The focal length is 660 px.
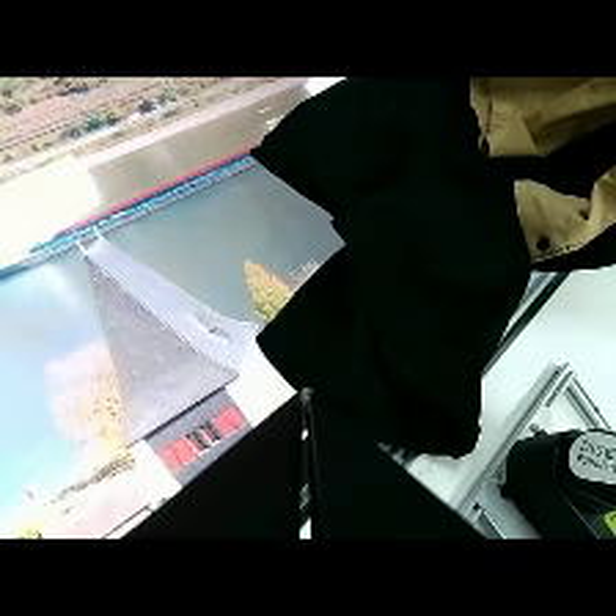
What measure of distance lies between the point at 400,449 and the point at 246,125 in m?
0.407

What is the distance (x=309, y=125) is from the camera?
2.410 ft

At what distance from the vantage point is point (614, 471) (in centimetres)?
65.5

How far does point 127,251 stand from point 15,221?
104 millimetres

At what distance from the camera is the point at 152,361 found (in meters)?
0.609

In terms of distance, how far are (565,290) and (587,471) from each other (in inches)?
13.59

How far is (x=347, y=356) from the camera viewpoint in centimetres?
72.1

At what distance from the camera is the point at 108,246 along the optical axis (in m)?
0.625

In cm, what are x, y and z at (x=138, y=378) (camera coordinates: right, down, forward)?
(-13.5, 5.4, 59.9)

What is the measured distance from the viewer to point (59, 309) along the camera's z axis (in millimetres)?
583

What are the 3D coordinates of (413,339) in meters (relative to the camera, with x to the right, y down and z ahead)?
(0.143, 0.024, 0.745)

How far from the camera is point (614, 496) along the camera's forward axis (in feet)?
2.160

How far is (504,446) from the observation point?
2.652 ft

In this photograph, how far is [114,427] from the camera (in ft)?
1.878

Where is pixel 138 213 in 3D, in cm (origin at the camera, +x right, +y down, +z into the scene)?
(-14.7, -10.4, 65.3)

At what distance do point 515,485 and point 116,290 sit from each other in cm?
51.1

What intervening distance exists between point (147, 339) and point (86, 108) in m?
0.240

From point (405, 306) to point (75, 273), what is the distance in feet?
1.173
